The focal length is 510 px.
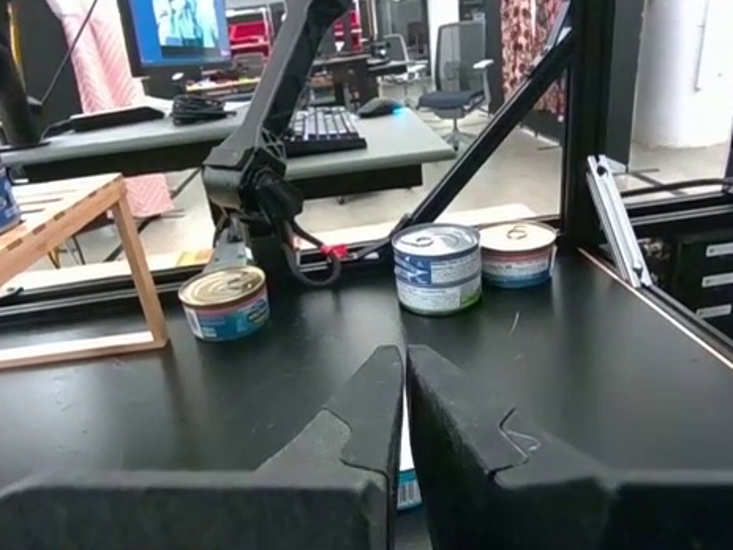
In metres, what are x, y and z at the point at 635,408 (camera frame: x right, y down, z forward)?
(0.180, 0.090, 0.344)

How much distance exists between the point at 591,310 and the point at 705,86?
3.78 metres

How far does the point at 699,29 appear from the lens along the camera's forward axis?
10.757 ft

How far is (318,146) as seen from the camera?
927mm

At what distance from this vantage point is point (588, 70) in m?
0.51

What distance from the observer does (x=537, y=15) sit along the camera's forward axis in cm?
419.5

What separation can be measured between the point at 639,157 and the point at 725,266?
3.40 meters

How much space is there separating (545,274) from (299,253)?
27.1 centimetres

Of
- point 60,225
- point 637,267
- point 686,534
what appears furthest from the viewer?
point 637,267

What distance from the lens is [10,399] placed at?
0.43m

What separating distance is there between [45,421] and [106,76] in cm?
334.5

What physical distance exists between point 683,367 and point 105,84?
11.672ft

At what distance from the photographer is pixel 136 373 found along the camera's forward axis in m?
0.45

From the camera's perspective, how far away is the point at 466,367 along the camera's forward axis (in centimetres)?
40.6

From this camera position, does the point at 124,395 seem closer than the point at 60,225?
No

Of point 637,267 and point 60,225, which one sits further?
point 637,267

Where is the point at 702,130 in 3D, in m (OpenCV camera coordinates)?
(2.286, -0.985, 3.501)

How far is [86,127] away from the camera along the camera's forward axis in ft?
3.32

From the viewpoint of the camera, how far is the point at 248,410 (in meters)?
0.39

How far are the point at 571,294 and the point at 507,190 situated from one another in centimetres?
281.0

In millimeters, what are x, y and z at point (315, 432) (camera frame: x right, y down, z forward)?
(-7, 21, 67)

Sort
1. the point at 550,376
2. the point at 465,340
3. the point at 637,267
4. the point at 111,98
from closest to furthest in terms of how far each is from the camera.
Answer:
the point at 550,376 → the point at 465,340 → the point at 637,267 → the point at 111,98

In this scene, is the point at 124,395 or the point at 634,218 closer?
the point at 124,395
